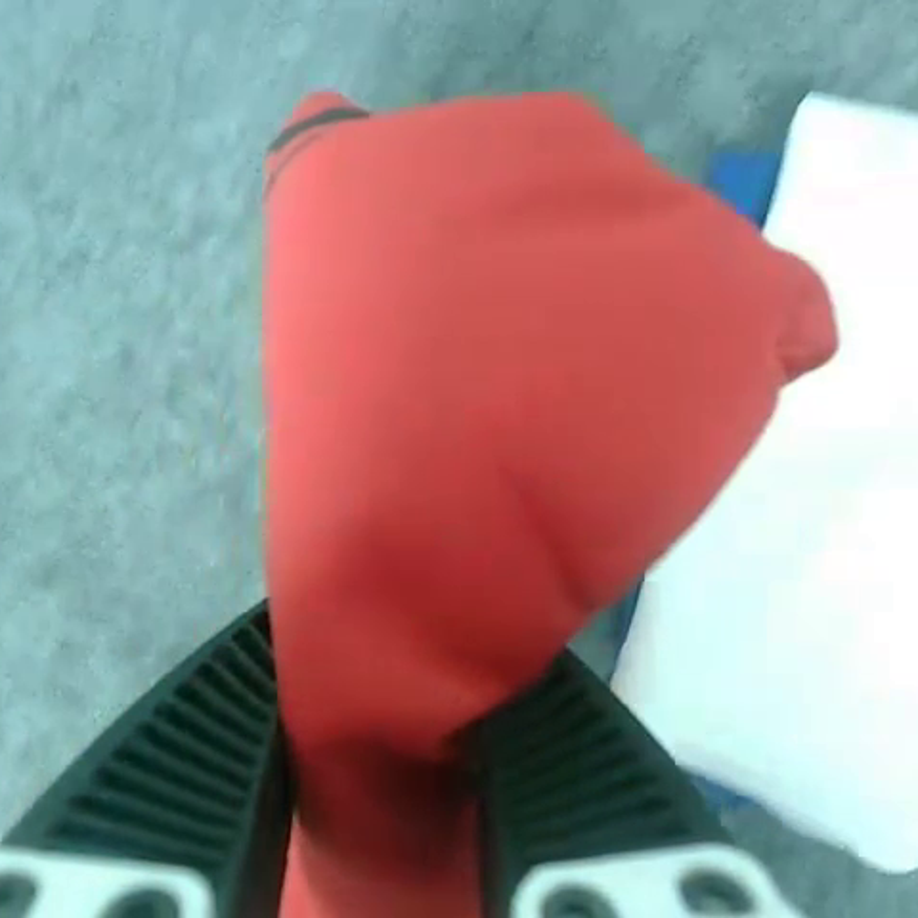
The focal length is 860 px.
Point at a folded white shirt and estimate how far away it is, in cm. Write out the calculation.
Position in the image: (871, 498)
Endpoints: (828, 100), (828, 838)
Size in pixels = 838 − 100 = 738 px
Real size ≈ 18.9 cm
Distance from the camera = focal length × real size / size in pixels = 860 × 18.9 / 738 = 22.0 cm
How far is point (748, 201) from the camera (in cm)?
24.2
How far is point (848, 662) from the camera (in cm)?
21.5
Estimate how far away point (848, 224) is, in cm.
22.6
